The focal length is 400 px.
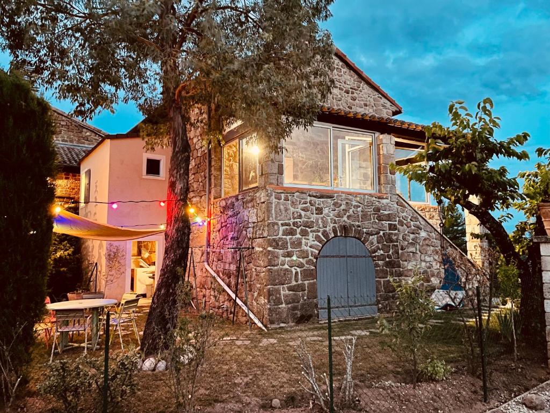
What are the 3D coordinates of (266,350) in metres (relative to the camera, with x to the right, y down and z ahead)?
(-0.12, 2.01, 5.62)

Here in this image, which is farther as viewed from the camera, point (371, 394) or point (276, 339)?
point (276, 339)

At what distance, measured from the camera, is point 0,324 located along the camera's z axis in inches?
142

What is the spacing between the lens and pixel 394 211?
8.84 m

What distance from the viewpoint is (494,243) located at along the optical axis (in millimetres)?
9453

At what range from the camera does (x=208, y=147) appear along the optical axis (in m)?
9.34

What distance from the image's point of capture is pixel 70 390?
3.15 m

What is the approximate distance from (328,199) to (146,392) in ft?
16.8

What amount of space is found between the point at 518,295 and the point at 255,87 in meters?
5.15

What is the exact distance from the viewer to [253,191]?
7.98 m

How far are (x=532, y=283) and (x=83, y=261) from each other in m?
11.6

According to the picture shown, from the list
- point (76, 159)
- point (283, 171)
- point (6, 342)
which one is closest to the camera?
point (6, 342)

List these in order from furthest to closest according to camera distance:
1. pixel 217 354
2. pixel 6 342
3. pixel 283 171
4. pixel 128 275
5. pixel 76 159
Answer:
1. pixel 76 159
2. pixel 128 275
3. pixel 283 171
4. pixel 217 354
5. pixel 6 342

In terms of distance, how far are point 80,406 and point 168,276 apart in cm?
222

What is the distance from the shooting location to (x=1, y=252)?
3.62m

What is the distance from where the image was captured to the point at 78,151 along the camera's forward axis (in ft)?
47.4

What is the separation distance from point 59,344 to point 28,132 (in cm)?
351

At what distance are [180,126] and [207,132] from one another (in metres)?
2.14

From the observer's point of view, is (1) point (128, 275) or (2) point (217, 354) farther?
(1) point (128, 275)

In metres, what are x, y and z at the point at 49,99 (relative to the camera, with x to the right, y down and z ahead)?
(-2.36, -1.11, 4.21)

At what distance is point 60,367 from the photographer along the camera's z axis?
319 cm

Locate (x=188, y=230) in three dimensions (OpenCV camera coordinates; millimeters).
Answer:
(-1249, 344, 5801)

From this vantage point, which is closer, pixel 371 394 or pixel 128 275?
pixel 371 394
